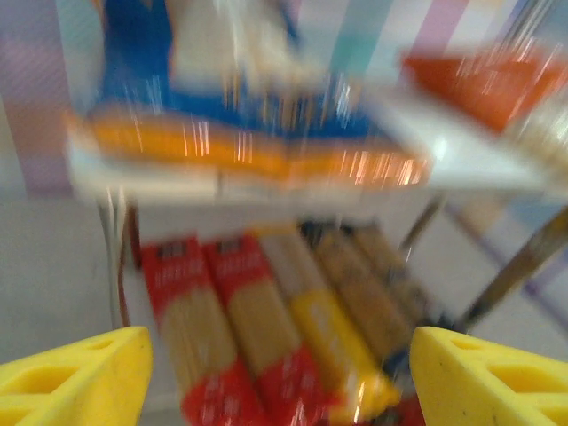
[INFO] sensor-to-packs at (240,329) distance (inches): 15.9
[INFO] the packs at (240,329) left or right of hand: left
